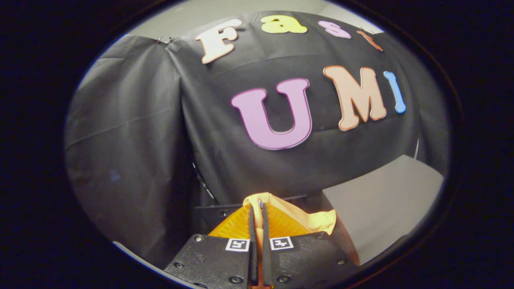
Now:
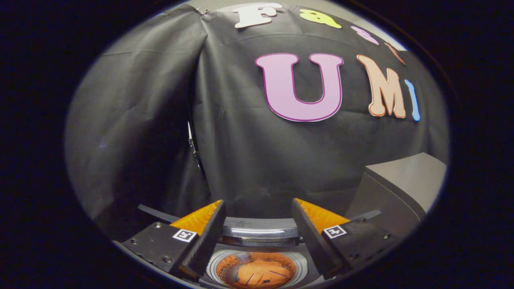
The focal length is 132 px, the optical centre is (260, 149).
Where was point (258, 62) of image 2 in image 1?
[233, 102]
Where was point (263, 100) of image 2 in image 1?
[246, 137]
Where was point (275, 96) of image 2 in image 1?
[254, 133]
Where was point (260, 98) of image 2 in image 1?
[243, 135]
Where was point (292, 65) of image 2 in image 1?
[262, 100]
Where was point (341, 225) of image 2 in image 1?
on the gripper
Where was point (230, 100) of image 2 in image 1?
[222, 137]
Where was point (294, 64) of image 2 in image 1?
[264, 99]
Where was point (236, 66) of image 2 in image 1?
[218, 108]
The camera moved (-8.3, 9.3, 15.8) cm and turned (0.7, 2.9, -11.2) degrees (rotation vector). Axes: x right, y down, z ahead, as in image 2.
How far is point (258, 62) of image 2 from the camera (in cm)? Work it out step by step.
In image 1: (233, 102)
Lens distortion: too large to triangulate
Depth ~ 34.0 cm
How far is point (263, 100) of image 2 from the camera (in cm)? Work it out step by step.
In image 1: (246, 137)
Lens distortion: too large to triangulate
Depth ~ 38.3 cm
